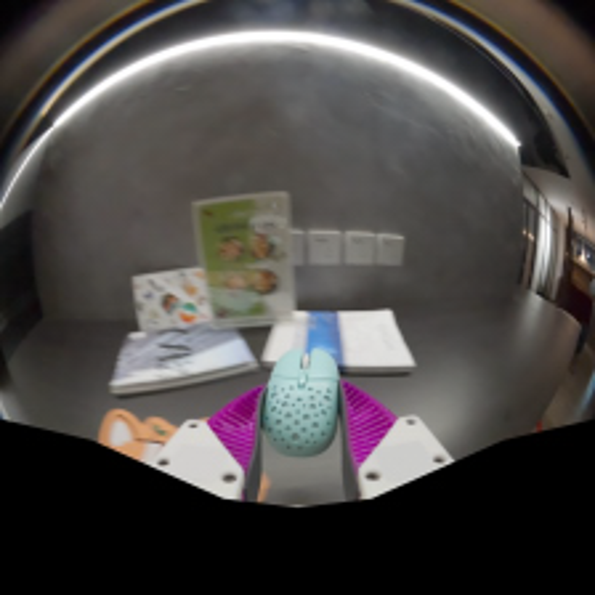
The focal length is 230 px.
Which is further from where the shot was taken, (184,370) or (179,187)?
(179,187)

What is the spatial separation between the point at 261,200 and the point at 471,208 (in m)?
0.74

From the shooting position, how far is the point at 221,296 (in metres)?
0.54

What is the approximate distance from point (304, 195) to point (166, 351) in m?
0.50

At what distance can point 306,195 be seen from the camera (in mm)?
552

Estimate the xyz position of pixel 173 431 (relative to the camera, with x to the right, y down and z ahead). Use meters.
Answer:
(-0.185, 0.201, 0.264)

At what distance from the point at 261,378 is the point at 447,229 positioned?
2.376 ft

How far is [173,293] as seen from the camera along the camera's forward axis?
547 mm

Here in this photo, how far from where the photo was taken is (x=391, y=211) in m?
0.60

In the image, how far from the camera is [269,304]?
55.9cm

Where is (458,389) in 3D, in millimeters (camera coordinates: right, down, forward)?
(316, 182, 348)

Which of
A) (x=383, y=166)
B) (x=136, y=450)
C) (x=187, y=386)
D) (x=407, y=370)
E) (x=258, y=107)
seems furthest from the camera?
(x=383, y=166)

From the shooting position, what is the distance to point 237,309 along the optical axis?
0.55 m

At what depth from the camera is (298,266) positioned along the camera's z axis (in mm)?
615

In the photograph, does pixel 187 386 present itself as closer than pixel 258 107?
Yes

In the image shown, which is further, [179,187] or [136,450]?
[179,187]

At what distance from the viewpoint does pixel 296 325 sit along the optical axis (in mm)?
552

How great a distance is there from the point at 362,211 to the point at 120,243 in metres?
0.69

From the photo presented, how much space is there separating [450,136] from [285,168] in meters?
0.61

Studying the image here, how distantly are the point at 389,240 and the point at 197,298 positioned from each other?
1.818 ft

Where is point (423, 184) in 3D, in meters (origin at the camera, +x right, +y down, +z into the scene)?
(0.387, -0.346, 0.578)

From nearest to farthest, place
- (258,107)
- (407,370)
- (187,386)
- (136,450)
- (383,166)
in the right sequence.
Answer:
(136,450) < (187,386) < (407,370) < (258,107) < (383,166)

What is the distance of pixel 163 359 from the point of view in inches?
16.26
